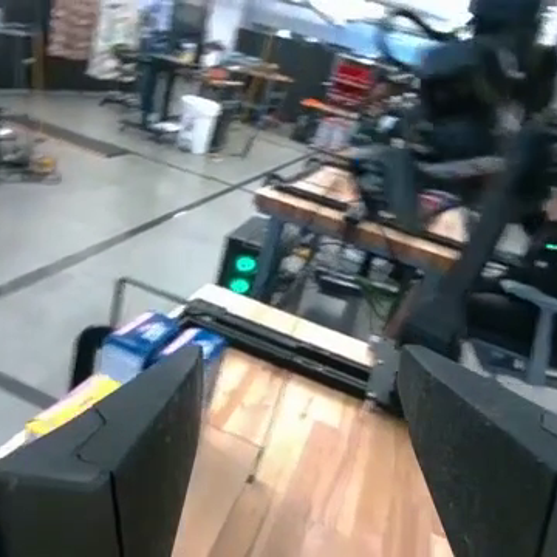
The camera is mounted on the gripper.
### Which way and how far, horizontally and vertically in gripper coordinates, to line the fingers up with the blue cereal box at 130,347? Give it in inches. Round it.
left by 5 in and down by 6 in

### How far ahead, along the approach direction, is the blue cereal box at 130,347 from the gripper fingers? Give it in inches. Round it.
12 in

